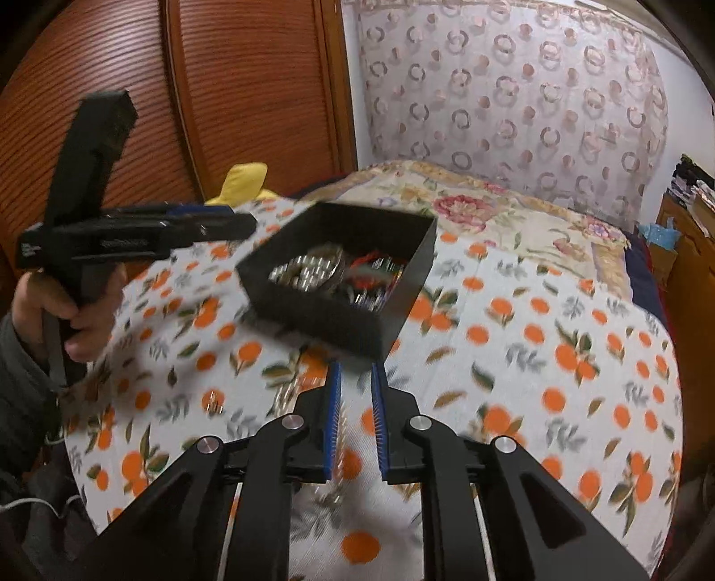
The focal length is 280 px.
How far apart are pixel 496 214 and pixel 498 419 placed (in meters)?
0.999

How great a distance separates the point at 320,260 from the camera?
25.0 cm

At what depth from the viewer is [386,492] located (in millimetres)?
129

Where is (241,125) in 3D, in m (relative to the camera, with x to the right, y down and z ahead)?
(-0.405, -0.623, 0.767)

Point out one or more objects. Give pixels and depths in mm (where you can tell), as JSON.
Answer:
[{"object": "wooden wardrobe", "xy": [224, 90], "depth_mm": 638}, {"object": "pearl string", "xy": [309, 273]}, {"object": "black open box", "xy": [353, 313], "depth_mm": 165}]

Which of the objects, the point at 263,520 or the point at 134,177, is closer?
the point at 263,520

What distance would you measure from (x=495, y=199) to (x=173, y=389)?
4.109ft

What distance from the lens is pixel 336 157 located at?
124.3 centimetres

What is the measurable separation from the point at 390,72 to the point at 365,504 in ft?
7.603

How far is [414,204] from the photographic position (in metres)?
1.009

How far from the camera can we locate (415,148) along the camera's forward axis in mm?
1870

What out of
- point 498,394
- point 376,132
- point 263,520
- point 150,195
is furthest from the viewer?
point 376,132

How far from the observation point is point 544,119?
117.6 cm

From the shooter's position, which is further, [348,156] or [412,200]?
[348,156]

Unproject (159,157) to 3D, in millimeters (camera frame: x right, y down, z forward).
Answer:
(-610, -446, 606)

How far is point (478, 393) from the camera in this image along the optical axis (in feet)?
0.550

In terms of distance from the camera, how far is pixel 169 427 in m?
0.163

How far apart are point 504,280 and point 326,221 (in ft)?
0.638
